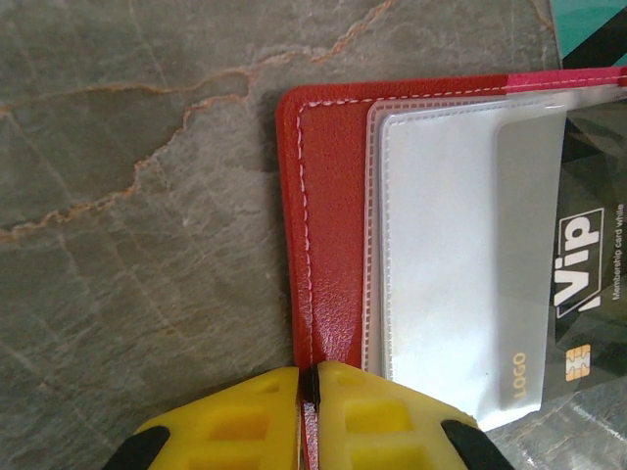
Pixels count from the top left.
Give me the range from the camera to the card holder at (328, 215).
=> I'd say 78 millimetres.
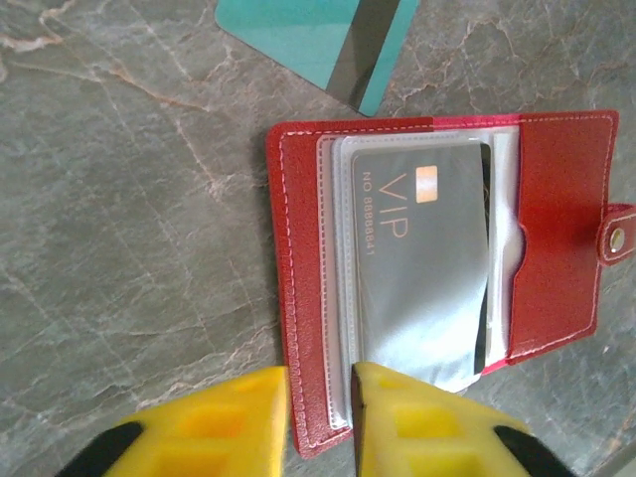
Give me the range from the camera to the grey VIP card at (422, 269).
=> I'd say 125 millimetres.
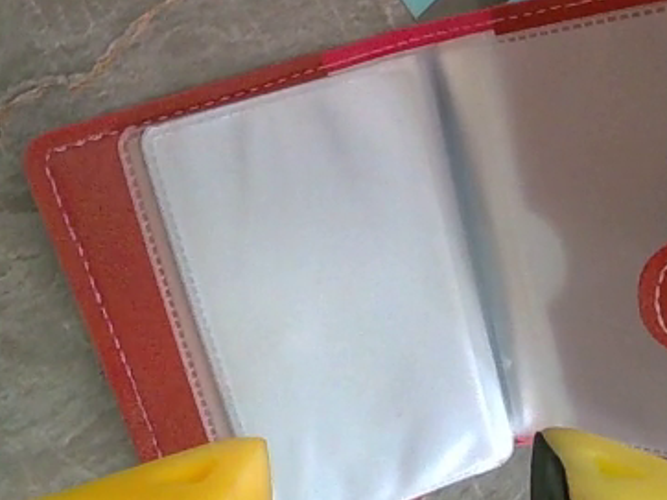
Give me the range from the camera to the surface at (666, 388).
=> I'd say 144 millimetres.
